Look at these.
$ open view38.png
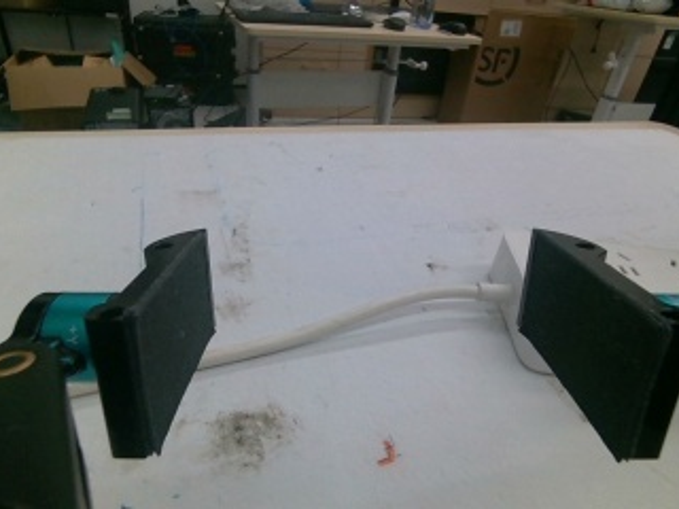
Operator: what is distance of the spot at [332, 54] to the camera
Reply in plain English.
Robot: The camera is separated from the spot at [332, 54] by 2.378 m.
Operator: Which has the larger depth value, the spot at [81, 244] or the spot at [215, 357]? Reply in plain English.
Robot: Comparing the spot at [81, 244] with the spot at [215, 357], the object at greater depth is the spot at [81, 244].
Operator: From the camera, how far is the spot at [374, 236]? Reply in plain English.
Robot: Along the camera's viewing axis, the spot at [374, 236] is 0.316 m out.
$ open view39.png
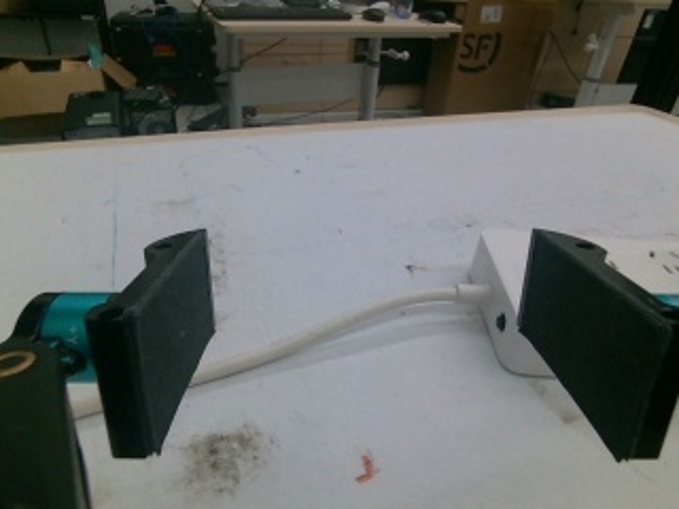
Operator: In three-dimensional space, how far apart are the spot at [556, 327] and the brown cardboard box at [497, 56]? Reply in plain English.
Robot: The direct distance between the spot at [556, 327] and the brown cardboard box at [497, 56] works out to 2.865 m.
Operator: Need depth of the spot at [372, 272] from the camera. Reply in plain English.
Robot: The distance from the camera to the spot at [372, 272] is 0.280 m.
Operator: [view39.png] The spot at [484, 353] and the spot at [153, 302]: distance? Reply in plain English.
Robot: distance from the spot at [484, 353] to the spot at [153, 302] is roughly 0.190 m
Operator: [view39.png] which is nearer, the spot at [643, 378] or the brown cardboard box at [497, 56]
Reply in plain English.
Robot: In the depth comparison of the spot at [643, 378] and the brown cardboard box at [497, 56], the closer one is the spot at [643, 378].
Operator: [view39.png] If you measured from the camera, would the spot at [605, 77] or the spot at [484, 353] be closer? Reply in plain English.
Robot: Measured from the camera, the closer of the spot at [605, 77] and the spot at [484, 353] is the spot at [484, 353].
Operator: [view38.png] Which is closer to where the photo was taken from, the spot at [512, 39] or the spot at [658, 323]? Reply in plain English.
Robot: For the spot at [512, 39] versus the spot at [658, 323], closer to the camera is the spot at [658, 323].
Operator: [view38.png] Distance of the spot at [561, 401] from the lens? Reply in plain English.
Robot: By my estimate, the spot at [561, 401] is 0.209 m from the camera.
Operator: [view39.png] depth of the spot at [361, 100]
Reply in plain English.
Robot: The z-distance from the camera to the spot at [361, 100] is 2.030 m.
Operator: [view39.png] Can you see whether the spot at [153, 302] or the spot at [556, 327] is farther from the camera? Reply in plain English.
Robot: From the camera's viewpoint, the farther of the spot at [153, 302] and the spot at [556, 327] is the spot at [556, 327].
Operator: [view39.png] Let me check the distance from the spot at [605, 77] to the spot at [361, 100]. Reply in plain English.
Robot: The vector from the spot at [605, 77] to the spot at [361, 100] has a length of 1.222 m.
